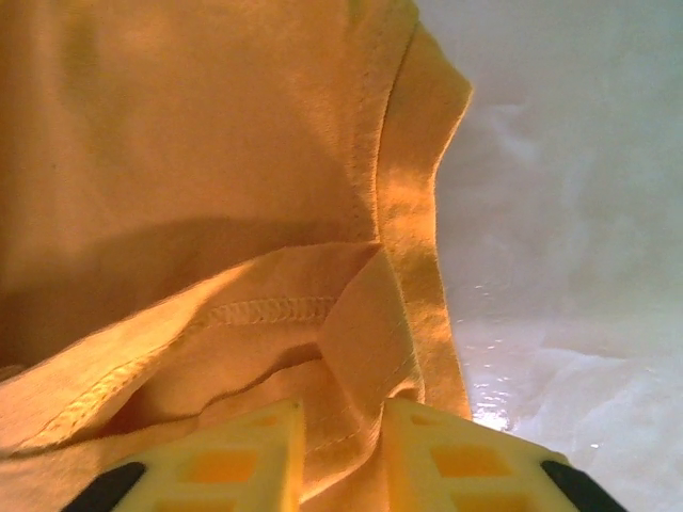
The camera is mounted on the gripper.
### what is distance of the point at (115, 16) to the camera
Approximately 0.107 meters.

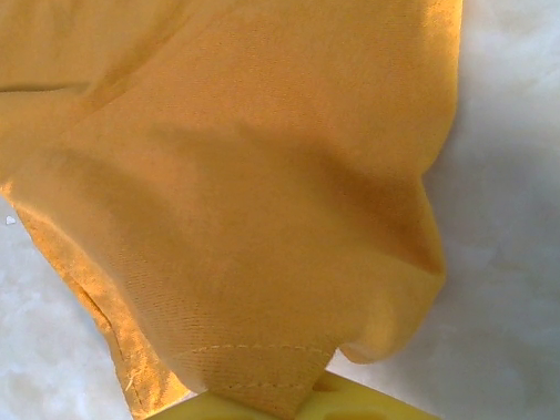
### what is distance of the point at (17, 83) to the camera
Approximately 0.199 meters.

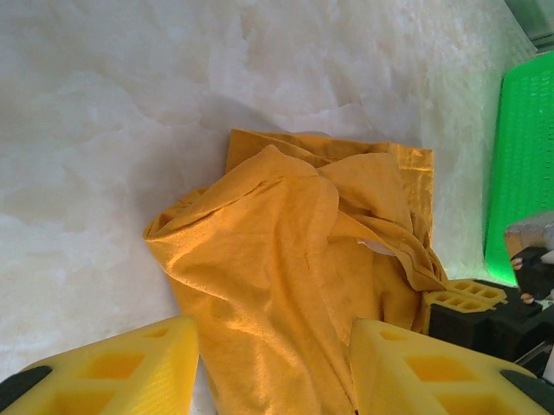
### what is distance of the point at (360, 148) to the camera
Approximately 0.282 meters.

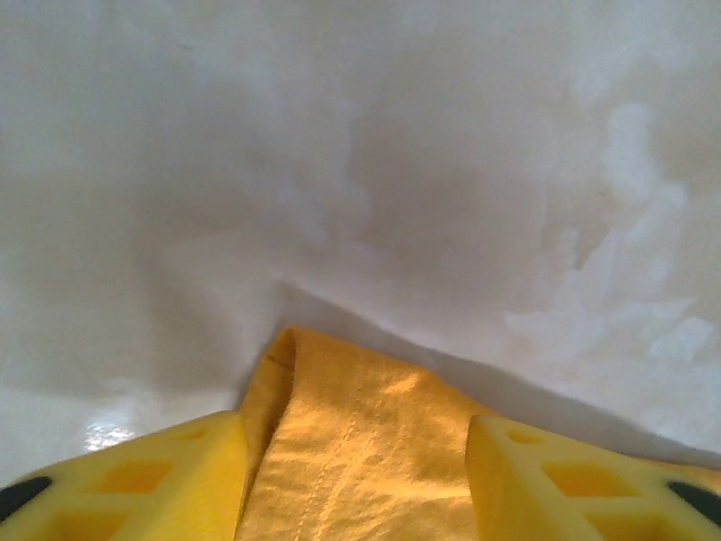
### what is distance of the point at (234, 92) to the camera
Approximately 0.086 meters.

